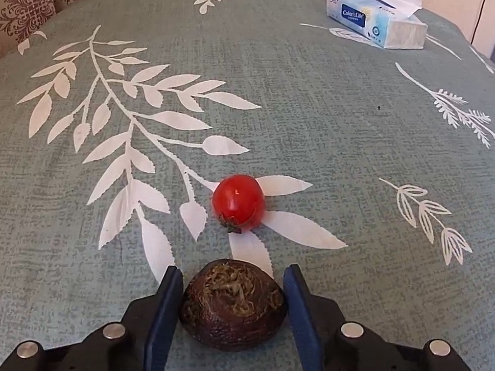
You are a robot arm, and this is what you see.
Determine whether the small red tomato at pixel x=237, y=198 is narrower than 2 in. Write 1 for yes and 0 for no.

1

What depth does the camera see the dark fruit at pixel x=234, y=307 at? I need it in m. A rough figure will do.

0.10 m from the camera.

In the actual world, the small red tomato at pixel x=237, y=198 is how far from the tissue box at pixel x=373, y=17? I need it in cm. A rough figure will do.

I'd say 32 cm.

